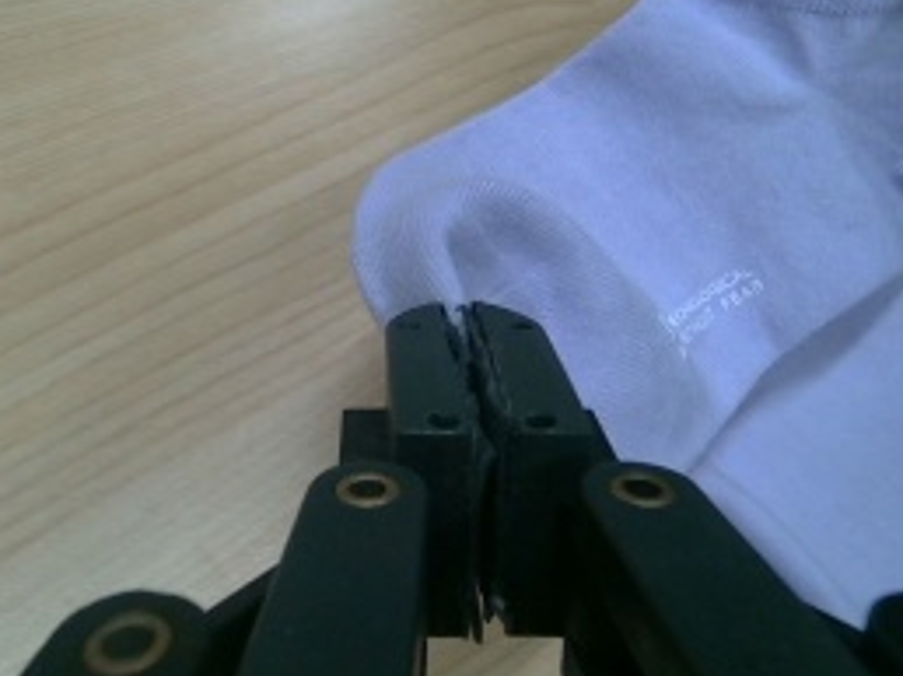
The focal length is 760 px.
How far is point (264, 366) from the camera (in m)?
0.181
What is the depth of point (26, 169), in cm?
20.3
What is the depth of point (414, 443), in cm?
7.8
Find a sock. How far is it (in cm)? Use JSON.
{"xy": [747, 159], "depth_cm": 16.9}
